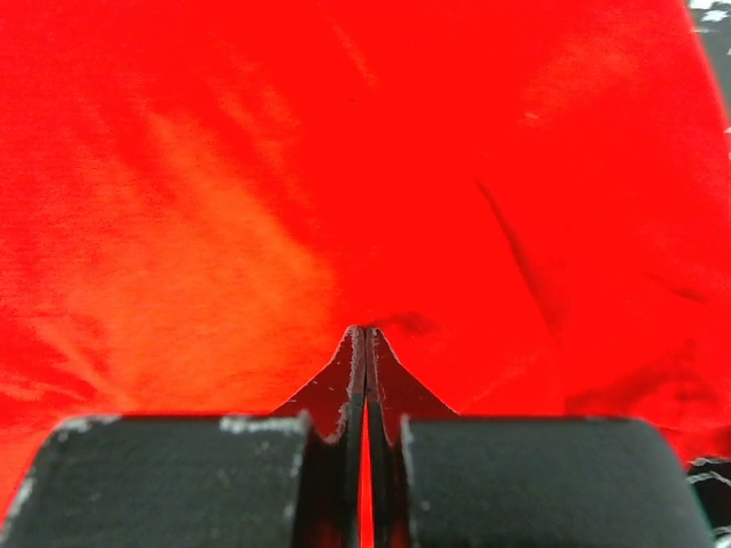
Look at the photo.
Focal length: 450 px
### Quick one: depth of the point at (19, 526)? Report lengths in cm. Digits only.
3.0

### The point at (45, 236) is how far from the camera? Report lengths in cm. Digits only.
18.4

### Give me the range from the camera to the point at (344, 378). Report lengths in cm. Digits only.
10.0

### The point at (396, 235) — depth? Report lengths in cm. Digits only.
19.2

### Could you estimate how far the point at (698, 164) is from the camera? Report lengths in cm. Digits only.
18.5

